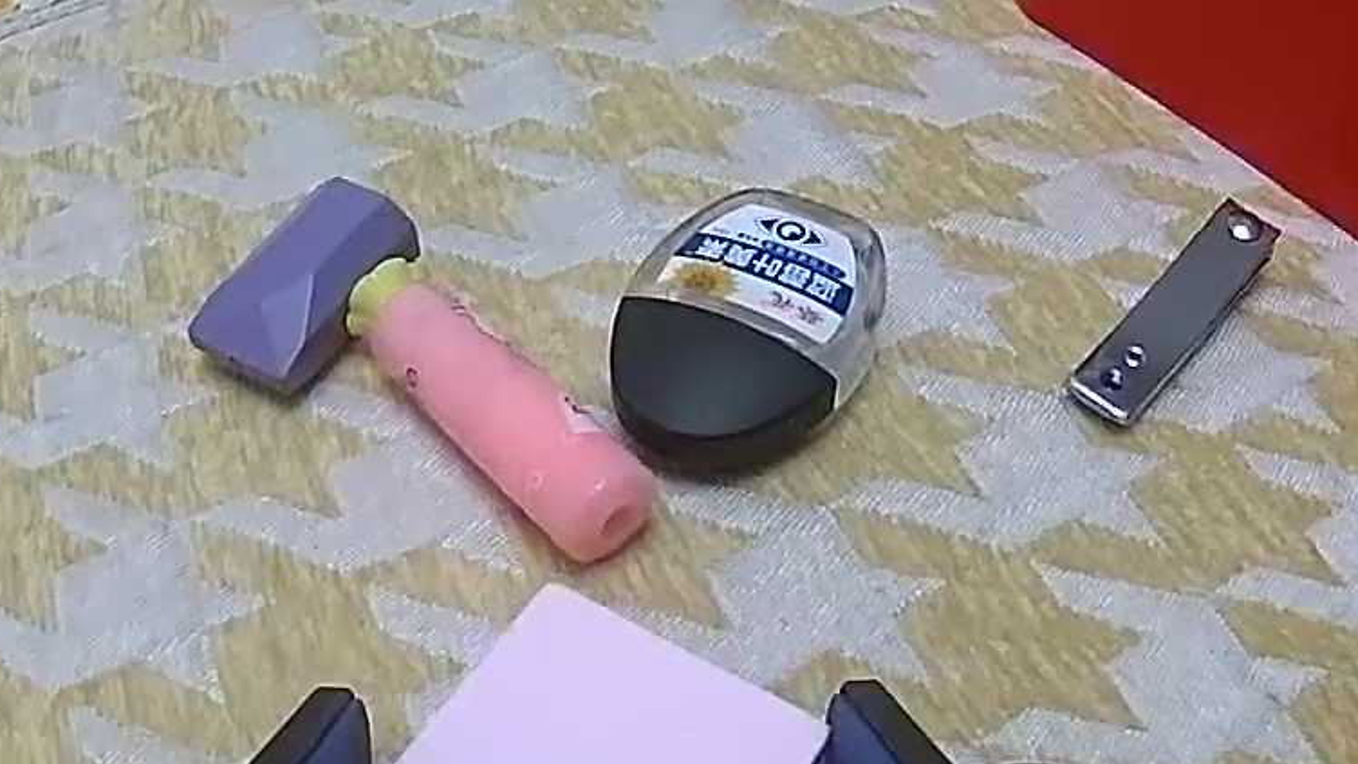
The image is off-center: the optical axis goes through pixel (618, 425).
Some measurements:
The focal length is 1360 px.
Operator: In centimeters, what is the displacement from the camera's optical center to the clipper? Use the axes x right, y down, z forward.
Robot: (9.6, -0.9, 21.1)
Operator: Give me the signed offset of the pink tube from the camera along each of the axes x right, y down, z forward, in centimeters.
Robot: (-1.2, 0.4, 19.2)
